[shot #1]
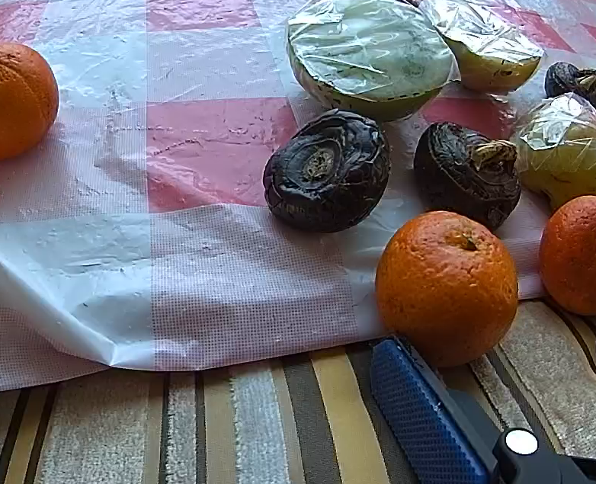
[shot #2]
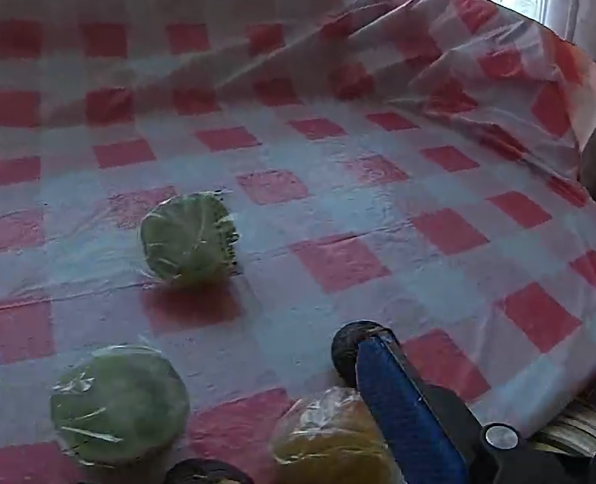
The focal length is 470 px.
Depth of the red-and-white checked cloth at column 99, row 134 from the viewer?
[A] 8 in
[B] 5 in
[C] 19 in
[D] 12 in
[C] 19 in
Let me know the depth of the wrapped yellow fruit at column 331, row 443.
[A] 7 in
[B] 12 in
[A] 7 in
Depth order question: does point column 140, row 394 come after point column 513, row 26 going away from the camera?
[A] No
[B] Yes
[A] No
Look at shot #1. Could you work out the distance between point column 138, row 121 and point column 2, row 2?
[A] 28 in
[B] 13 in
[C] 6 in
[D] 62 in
[C] 6 in
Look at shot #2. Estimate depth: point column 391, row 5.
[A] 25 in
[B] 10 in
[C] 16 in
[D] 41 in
[A] 25 in
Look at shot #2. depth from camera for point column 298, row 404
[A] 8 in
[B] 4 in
[A] 8 in
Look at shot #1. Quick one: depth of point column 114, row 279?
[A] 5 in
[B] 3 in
[A] 5 in
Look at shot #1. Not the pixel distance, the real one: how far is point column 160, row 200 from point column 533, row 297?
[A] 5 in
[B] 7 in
[A] 5 in
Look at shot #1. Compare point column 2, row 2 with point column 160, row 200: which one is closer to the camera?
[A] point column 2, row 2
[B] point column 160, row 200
[B] point column 160, row 200
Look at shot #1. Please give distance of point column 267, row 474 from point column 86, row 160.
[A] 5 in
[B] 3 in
[A] 5 in
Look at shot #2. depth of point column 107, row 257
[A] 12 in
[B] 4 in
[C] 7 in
[A] 12 in
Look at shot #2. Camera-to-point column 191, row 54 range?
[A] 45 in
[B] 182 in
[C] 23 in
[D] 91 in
[C] 23 in
